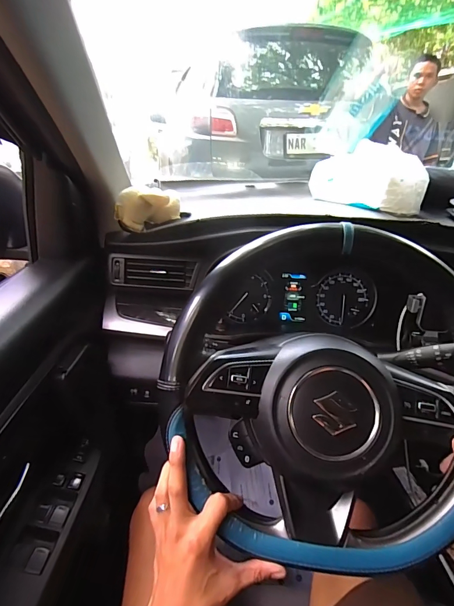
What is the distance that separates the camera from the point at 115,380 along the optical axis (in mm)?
588

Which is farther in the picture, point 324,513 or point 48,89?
point 324,513

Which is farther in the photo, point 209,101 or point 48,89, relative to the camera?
point 209,101

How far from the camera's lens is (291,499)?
39.1 cm

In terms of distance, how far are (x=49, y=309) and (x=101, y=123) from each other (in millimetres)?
251

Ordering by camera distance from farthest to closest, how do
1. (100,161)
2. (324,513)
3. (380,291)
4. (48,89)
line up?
1. (380,291)
2. (100,161)
3. (324,513)
4. (48,89)

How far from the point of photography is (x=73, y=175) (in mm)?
512

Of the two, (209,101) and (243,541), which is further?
(209,101)

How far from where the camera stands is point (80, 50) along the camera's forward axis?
0.352 meters

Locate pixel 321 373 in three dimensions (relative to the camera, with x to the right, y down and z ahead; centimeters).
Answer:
(9.9, 7.4, 38.6)

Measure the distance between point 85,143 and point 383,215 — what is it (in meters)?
0.493

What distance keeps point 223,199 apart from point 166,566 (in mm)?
625

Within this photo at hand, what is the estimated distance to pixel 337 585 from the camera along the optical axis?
0.488 m

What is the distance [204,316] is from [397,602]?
0.400 meters

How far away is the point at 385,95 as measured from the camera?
7.246ft

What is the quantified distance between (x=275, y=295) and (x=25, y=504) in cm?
47.7

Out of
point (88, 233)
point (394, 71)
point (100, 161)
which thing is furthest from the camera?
point (394, 71)

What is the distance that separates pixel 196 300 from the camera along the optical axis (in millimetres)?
397

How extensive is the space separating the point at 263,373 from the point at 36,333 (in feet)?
0.943

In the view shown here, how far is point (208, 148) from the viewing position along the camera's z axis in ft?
8.101

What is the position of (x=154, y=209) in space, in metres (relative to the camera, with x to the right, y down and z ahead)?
(-0.118, -0.153, 0.596)

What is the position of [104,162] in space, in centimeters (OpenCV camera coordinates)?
(-18.0, -20.6, 53.7)

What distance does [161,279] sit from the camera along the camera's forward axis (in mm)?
627
